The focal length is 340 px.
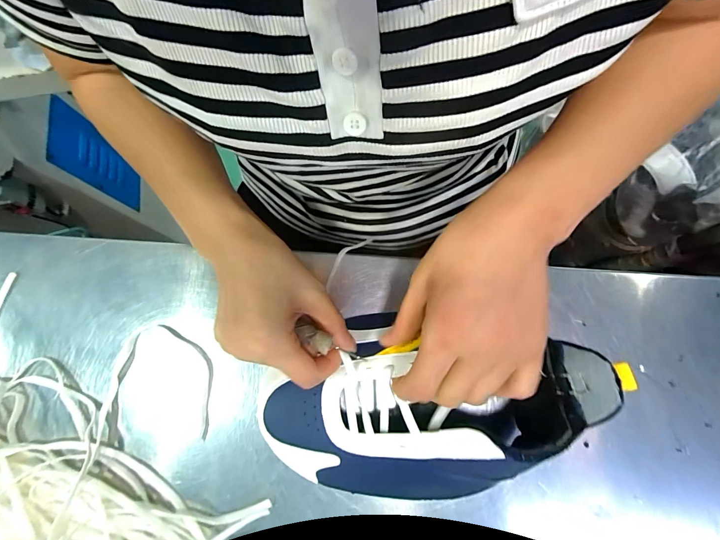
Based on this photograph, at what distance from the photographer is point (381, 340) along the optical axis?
25.4cm

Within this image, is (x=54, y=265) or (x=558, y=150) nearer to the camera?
(x=558, y=150)

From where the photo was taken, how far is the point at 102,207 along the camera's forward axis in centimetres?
72.7

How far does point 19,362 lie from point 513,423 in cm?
44.2

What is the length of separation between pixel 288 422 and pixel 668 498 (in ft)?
1.00

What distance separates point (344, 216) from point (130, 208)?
0.67 meters

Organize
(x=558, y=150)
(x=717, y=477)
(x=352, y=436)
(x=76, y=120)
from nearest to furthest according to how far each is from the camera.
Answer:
(x=558, y=150) → (x=352, y=436) → (x=717, y=477) → (x=76, y=120)

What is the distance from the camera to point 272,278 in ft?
0.74

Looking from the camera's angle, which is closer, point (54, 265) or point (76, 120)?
point (54, 265)

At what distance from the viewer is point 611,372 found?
215 millimetres

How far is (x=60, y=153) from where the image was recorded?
61.1 centimetres

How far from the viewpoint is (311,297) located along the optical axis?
9.37 inches

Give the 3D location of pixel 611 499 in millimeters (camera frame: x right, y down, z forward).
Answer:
(202, 184, 279)

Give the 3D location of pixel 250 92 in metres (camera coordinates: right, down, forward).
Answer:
(-0.052, -0.085, 0.161)

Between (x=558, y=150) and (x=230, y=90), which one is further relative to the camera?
(x=558, y=150)

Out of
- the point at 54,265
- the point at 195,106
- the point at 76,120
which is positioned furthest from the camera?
the point at 76,120

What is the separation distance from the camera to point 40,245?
338 millimetres

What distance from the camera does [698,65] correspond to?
209mm

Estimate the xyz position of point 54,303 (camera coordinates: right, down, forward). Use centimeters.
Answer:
(-29.2, 3.2, 32.2)

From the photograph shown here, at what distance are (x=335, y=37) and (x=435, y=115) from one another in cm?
5.7

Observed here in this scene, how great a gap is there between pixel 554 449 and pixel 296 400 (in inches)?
7.04

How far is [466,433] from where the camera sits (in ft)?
0.72

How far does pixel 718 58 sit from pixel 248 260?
31.7cm
